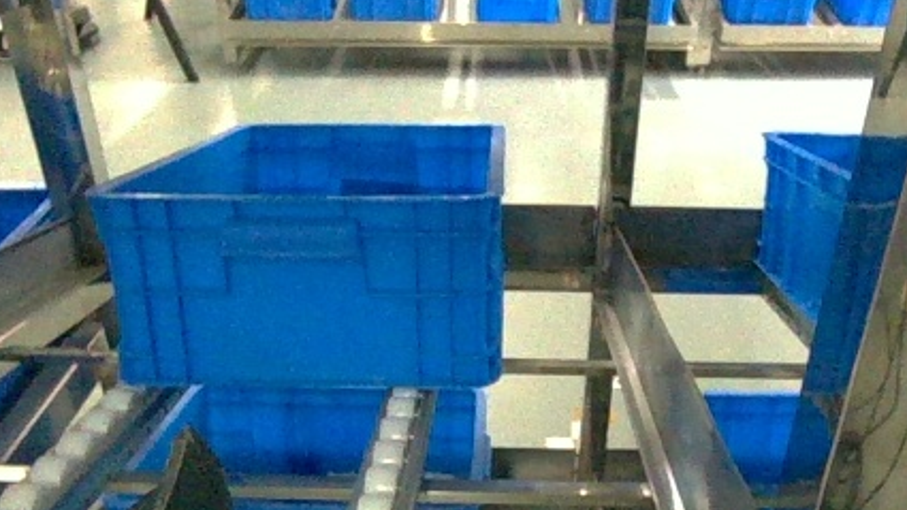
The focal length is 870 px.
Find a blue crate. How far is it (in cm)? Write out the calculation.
Pixel: (287, 257)
Edges: (109, 257), (502, 257)
Apparent size = 502 - 109 = 393 px
True size ≈ 30.6 cm
Distance from the camera = focal length × true size / apparent size = 870 × 30.6 / 393 = 67.7 cm
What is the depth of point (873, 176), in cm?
26.4
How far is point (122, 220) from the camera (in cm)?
65.4
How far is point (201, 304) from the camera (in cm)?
68.1
